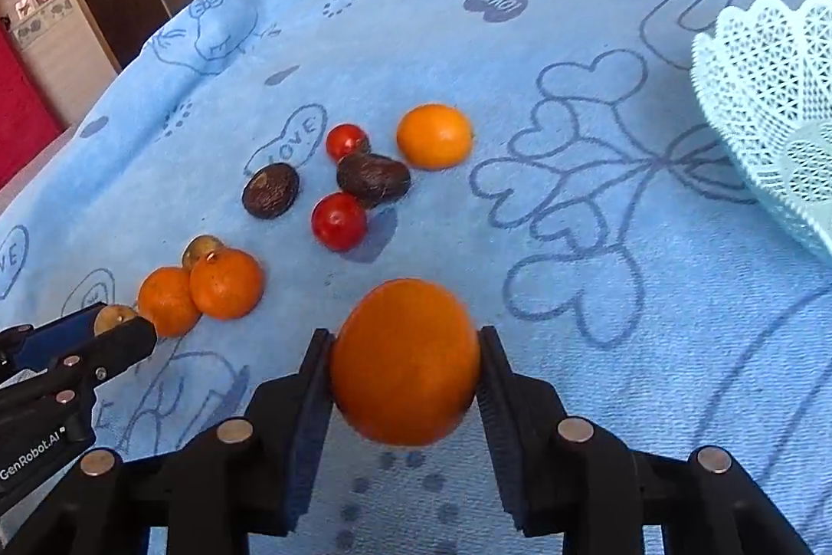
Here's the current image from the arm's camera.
Q: narrower than 8 centimeters, the smooth orange fruit at pixel [407, 356]?
(A) Yes (B) No
A: (A) Yes
Q: Let's figure out how wide the small brown fruit at pixel [270, 190] is.
(A) 6 centimeters (B) 4 centimeters
A: (B) 4 centimeters
Q: Q: distance between the blue blanket at pixel [598, 228] and the smooth orange fruit at pixel [407, 356]?
(A) 4 centimeters (B) 8 centimeters (C) 14 centimeters (D) 25 centimeters
A: (C) 14 centimeters
